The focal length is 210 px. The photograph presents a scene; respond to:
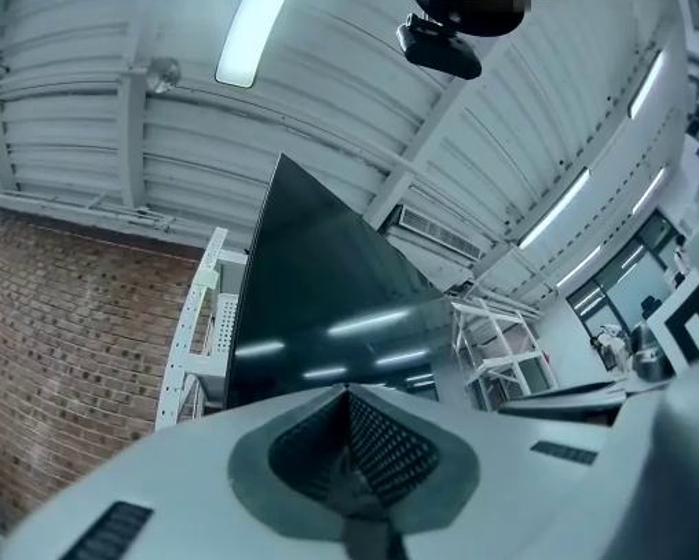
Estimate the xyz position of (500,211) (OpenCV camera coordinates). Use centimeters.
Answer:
(182.6, -83.3, 214.4)

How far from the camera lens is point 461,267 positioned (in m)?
2.291

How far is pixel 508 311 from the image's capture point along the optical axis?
11.096 ft

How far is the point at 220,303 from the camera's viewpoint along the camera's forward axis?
1.998ft

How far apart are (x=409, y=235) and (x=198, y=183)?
1.931 m

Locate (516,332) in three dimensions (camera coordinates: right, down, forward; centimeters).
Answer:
(219.0, 67.9, 226.5)

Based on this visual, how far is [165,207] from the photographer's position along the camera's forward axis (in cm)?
146.5

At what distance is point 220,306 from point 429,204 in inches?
80.42

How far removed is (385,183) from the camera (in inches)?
66.13

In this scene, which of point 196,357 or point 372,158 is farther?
point 372,158

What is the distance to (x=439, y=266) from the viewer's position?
2199 millimetres

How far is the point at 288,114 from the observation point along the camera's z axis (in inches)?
46.73

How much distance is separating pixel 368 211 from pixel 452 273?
1.284 m

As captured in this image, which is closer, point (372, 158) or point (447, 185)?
point (372, 158)

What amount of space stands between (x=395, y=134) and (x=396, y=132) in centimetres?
1.5

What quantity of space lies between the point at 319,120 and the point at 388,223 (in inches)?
40.30

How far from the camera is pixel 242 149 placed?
1.313 metres

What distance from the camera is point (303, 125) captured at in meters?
1.278

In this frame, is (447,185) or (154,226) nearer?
(154,226)

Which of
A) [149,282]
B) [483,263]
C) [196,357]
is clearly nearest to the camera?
[196,357]

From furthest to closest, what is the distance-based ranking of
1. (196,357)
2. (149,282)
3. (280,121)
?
(280,121) → (149,282) → (196,357)

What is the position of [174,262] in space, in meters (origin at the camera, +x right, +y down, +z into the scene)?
(-1.283, -0.134, 1.238)

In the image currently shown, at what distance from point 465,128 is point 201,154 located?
7.091 feet
